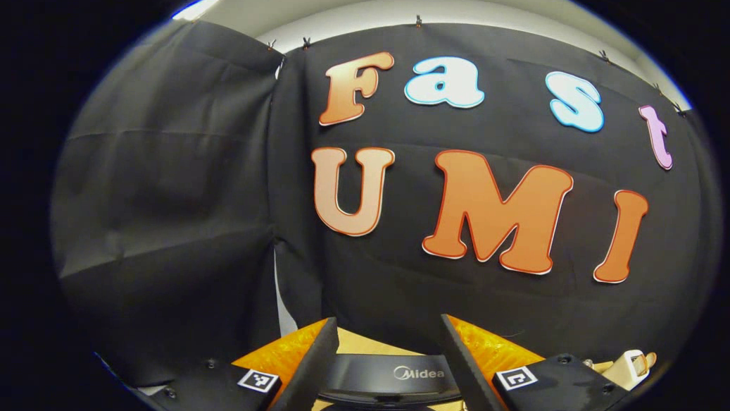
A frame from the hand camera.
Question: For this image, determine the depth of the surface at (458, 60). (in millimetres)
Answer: 530 mm.

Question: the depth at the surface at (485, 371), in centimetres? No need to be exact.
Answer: 6 cm.

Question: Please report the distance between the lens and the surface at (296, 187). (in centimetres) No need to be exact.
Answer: 88 cm.

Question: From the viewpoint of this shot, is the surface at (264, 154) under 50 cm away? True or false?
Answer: False.

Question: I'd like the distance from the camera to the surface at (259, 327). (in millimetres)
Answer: 853 mm.

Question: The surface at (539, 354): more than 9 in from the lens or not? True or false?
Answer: True.

